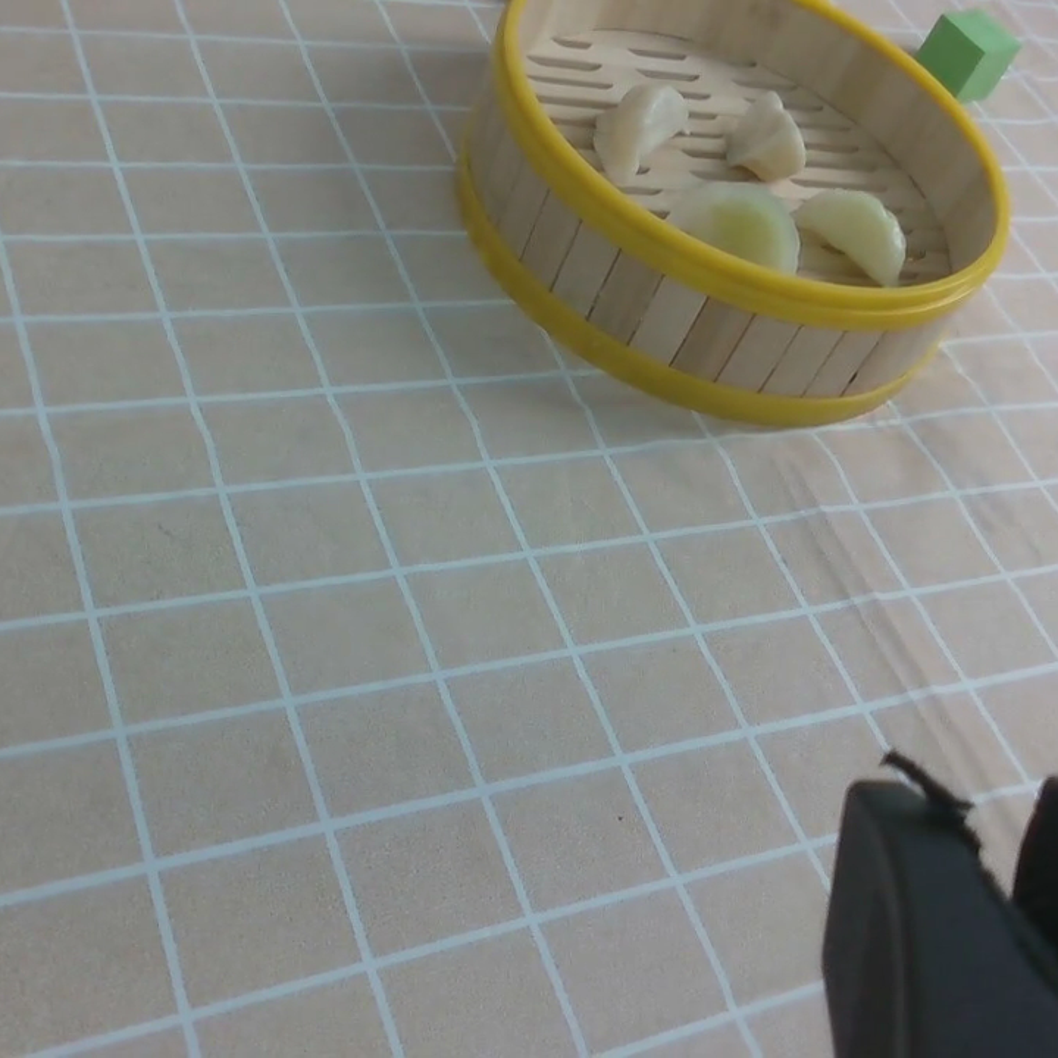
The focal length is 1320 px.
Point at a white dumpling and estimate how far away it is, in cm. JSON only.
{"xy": [845, 218], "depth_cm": 54.5}
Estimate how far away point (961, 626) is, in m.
0.51
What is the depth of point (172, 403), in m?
0.45
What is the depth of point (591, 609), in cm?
45.5
